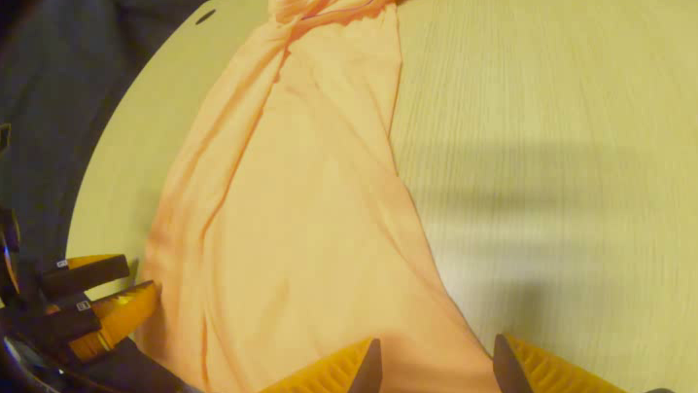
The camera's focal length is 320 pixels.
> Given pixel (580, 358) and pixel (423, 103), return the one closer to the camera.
pixel (580, 358)
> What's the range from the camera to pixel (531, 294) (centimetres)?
12.4
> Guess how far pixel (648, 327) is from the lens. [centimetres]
8.7
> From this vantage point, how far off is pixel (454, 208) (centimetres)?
15.7
